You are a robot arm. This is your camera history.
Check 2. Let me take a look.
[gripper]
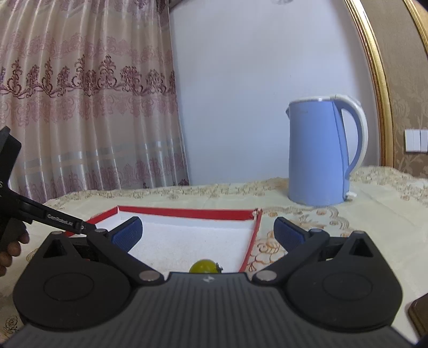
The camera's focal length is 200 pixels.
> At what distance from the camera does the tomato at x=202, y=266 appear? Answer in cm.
19.3 cm
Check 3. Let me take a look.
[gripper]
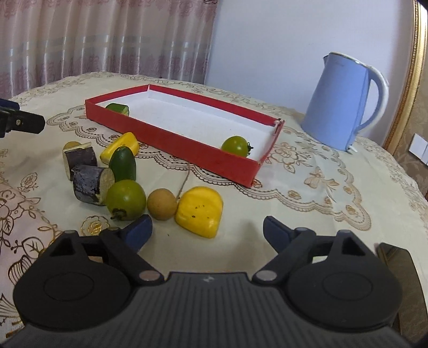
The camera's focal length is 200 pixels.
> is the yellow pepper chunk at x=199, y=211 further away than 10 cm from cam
yes
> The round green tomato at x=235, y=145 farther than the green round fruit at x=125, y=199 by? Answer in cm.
10.2 cm
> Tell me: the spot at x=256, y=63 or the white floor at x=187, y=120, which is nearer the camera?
the white floor at x=187, y=120
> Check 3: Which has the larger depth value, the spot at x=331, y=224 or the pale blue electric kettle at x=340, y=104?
the pale blue electric kettle at x=340, y=104
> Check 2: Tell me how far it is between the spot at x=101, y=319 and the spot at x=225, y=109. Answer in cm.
123.4 cm
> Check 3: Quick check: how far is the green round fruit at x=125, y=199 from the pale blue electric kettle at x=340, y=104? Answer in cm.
47.1 cm
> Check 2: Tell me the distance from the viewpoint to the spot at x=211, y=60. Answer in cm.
116.7 cm
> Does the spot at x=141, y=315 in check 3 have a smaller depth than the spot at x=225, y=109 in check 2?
yes
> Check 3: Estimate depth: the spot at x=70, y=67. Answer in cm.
71.8 cm
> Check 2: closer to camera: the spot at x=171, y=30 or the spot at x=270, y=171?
the spot at x=270, y=171
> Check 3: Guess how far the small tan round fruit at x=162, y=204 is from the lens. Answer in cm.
15.7 cm
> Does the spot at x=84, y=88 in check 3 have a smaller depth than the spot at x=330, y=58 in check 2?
yes
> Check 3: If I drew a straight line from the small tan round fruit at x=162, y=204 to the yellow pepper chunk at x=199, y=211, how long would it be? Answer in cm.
3.1 cm
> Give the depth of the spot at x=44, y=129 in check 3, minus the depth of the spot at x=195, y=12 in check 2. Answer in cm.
-88.2 cm
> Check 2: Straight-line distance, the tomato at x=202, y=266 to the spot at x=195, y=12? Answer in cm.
158.5 cm
